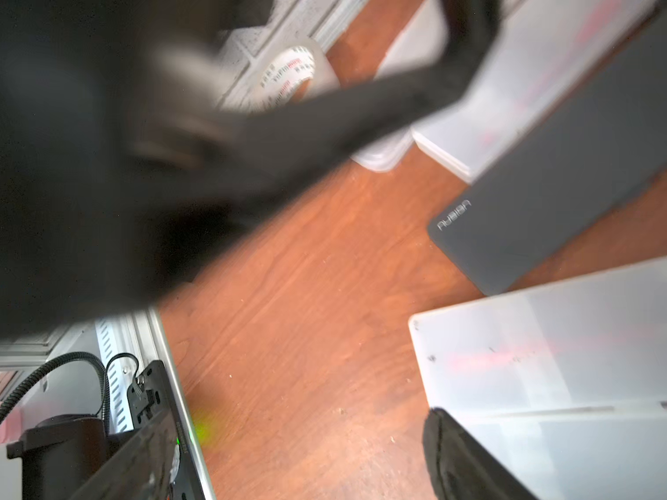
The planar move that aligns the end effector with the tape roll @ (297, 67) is 0.9cm to the left and 12.1cm up.
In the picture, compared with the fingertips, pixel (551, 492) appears lower.
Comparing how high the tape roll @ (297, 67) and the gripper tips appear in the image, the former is higher.
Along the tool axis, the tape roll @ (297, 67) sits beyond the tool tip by 34.0cm.
